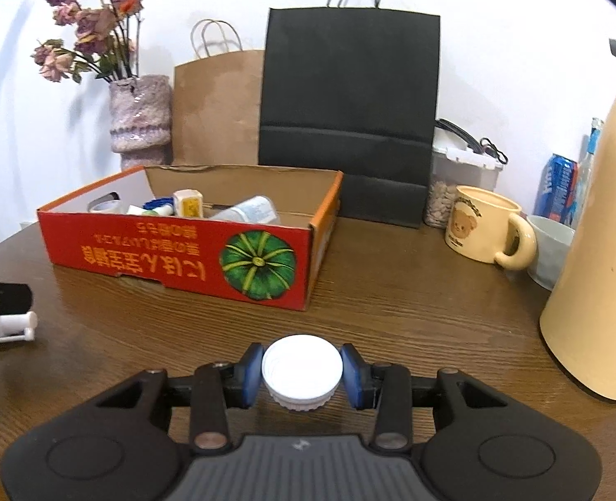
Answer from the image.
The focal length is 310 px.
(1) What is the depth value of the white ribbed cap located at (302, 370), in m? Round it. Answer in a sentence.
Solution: Looking through the camera, the white ribbed cap located at (302, 370) is about 0.12 meters away.
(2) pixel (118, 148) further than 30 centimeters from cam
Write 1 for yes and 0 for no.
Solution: 1
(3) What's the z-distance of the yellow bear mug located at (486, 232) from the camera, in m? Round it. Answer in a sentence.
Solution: The yellow bear mug located at (486, 232) has a depth from the camera of 0.33 meters.
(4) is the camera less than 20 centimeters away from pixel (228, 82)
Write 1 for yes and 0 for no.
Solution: 0
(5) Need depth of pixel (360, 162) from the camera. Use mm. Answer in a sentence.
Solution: Pixel (360, 162) appears at a camera distance of 425 millimeters.
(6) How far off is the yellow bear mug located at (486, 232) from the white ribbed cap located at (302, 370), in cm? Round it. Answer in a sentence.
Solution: distance from the white ribbed cap located at (302, 370) to the yellow bear mug located at (486, 232) is roughly 32 centimeters
